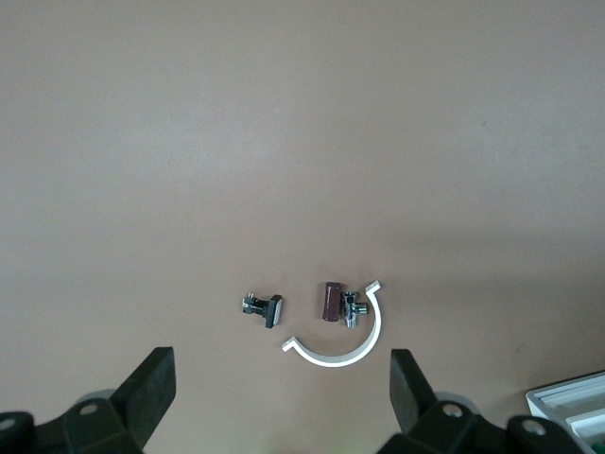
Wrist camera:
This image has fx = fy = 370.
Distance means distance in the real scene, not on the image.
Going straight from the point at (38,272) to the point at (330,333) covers 0.537m.
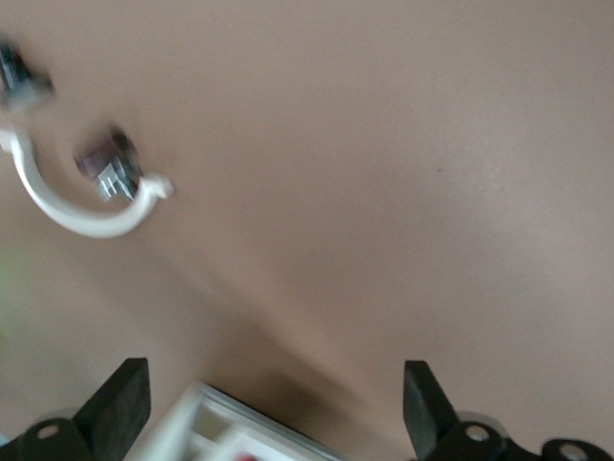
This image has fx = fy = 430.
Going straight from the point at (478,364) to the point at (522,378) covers 0.064m.
